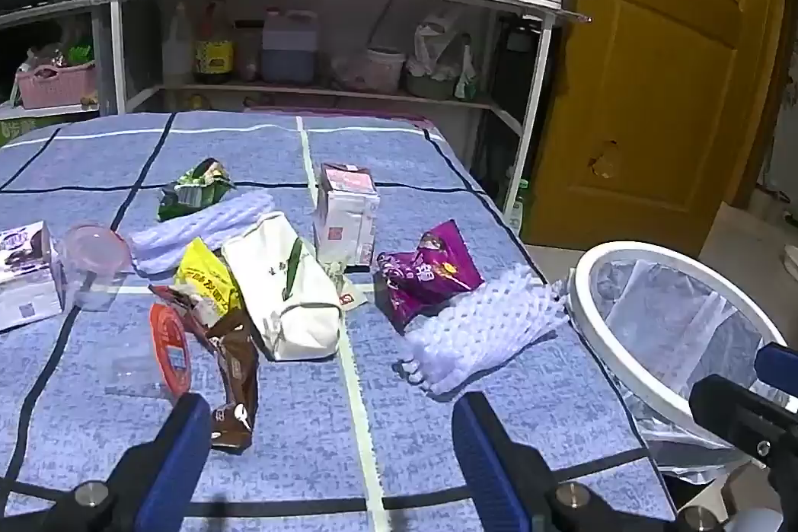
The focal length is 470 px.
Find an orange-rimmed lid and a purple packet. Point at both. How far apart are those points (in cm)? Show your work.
Orange-rimmed lid: at (173, 346), depth: about 22.3 cm
Purple packet: at (428, 274), depth: about 26.6 cm
Gap in the image plane: about 13.9 cm
Depth gap = 26.6 - 22.3 = 4.3 cm
Total distance = sqrt(gap in the image plane^2 + depth gap^2) = sqrt(13.9^2 + 4.3^2) = 14.5 cm
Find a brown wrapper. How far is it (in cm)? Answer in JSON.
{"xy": [234, 377], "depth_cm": 21.7}
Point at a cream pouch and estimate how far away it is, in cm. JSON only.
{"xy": [291, 289], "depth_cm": 26.2}
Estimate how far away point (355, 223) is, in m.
0.30
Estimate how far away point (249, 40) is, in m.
1.21
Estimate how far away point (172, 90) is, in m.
1.24
